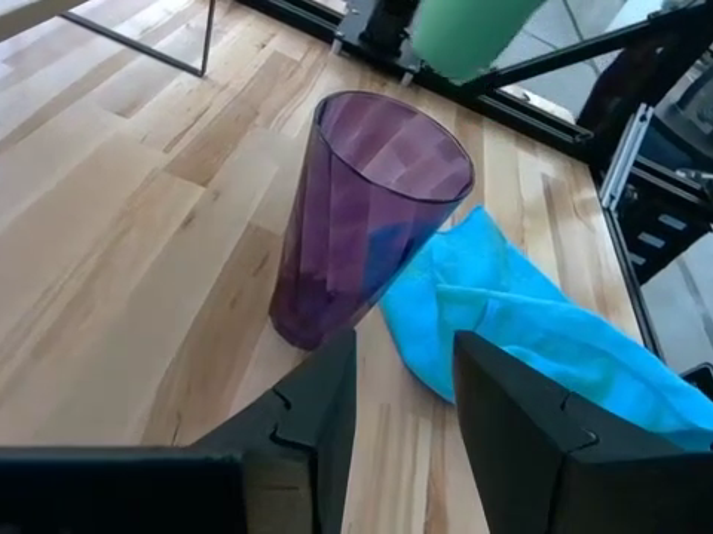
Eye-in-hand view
How far does the translucent purple cup at pixel (351, 206) sit to either side of the jaws, in centimetres?
=> Estimate: 1.9 cm to the left.
How far does the light blue cloth at pixel (470, 287) sit to either side of the jaws, in centimetres?
=> Estimate: 7.9 cm to the right.
How far should I advance the hand so its fingertips are level with the light blue cloth at pixel (470, 287), in centimetres?
=> Still 30.1 cm.
How far is the translucent purple cup at pixel (351, 206) beyond where the jaws currently end, along the gripper axis, in centimetres?
=> Around 13.6 cm to go.
